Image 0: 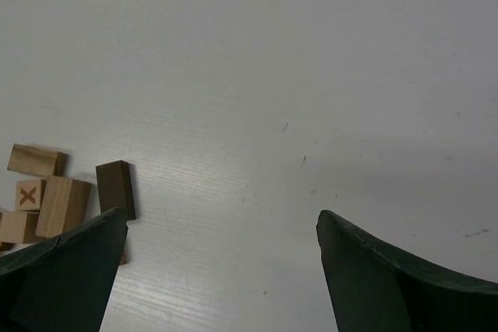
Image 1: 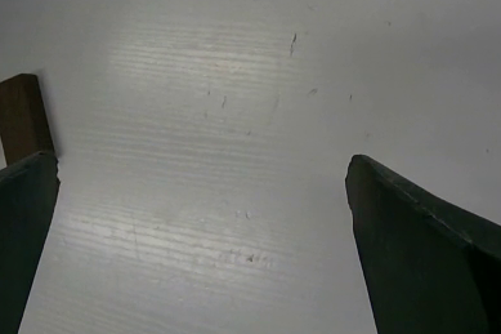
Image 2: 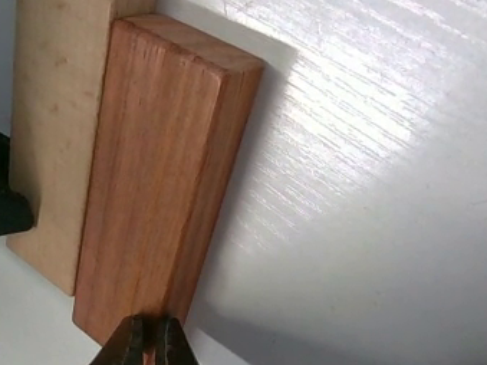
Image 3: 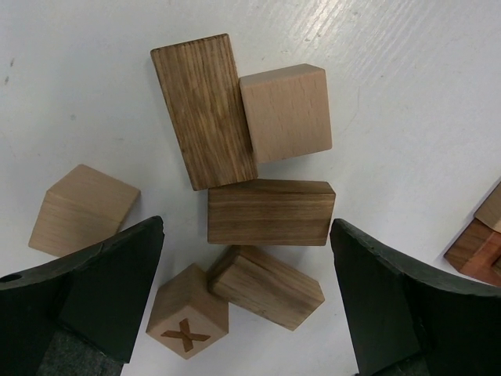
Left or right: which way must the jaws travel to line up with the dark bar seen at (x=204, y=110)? Left.
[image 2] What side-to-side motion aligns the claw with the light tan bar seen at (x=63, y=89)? Left by 0.020 m.
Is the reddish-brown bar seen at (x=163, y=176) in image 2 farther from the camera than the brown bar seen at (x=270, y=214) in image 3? No.
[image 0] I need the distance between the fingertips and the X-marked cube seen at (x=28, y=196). 0.264 m.
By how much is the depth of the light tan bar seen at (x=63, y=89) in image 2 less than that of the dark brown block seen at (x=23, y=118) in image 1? 0.197 m.
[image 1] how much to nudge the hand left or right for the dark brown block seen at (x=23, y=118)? Left by 0.121 m.
